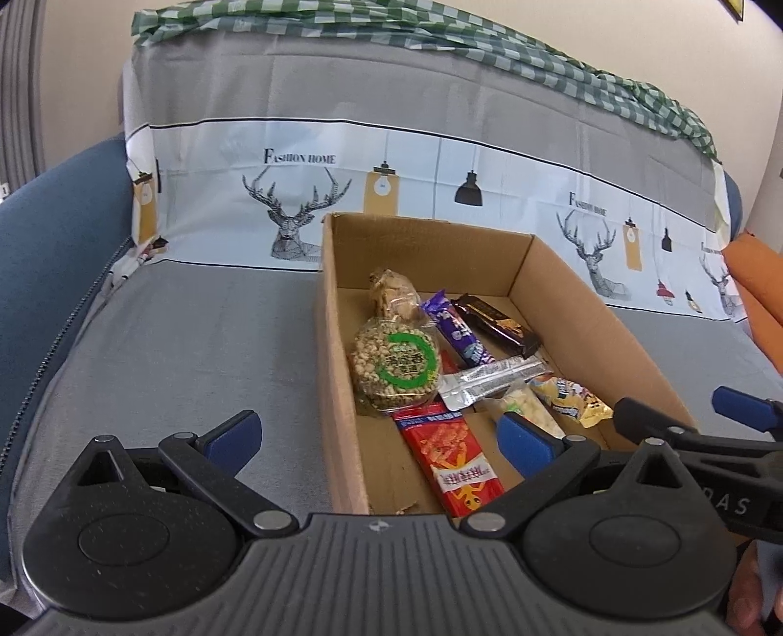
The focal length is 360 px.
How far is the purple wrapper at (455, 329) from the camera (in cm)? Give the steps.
Physical span ≈ 8.6 cm
Endpoints: (432, 297), (480, 364)
Apparent span = √((480 − 432)² + (364 − 297)²) = 82 px
Distance from the camera = focal length × physical span ÷ apparent span = 360 × 8.6 ÷ 82 = 37.8 cm
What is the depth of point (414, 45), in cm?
51.1
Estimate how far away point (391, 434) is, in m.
0.30
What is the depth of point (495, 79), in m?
0.57
